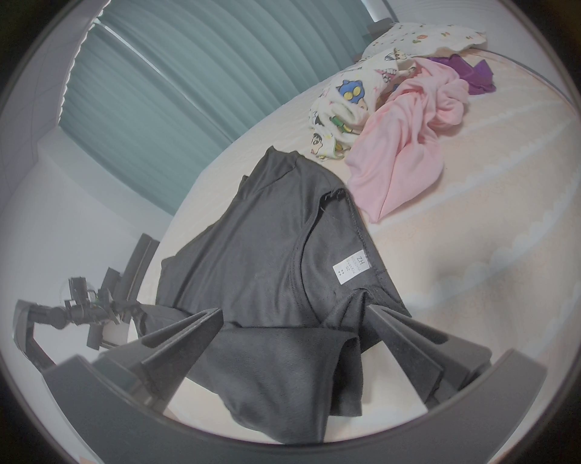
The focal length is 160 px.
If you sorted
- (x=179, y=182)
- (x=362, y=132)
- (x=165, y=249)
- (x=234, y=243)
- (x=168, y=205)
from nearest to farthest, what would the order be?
1. (x=362, y=132)
2. (x=234, y=243)
3. (x=165, y=249)
4. (x=179, y=182)
5. (x=168, y=205)

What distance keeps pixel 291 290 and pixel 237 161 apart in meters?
0.616

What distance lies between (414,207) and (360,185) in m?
0.057

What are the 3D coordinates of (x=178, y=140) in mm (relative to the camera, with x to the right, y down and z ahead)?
(-1212, -995, 1321)

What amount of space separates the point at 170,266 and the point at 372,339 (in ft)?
1.717

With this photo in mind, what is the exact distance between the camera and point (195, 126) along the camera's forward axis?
124.0 centimetres

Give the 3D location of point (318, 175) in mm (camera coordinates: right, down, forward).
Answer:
(40, -78, 207)

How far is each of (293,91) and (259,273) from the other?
1551mm

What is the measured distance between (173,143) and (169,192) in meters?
0.796

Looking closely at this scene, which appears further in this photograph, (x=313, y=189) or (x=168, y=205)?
(x=168, y=205)

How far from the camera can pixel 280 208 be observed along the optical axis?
0.230 meters

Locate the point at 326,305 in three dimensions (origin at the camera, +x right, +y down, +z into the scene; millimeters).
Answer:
(31, 62, 125)

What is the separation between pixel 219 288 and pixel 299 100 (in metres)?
0.941

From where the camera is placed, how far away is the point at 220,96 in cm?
105.1

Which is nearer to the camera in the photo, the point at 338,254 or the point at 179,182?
the point at 338,254

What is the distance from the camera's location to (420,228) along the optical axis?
0.112 m

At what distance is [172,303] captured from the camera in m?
0.282

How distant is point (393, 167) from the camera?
0.383 ft

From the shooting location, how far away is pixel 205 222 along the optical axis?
42.1cm

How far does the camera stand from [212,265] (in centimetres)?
25.8

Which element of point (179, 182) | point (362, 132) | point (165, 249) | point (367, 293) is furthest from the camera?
point (179, 182)

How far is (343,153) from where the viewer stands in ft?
0.718

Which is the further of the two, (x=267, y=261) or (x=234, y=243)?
(x=234, y=243)
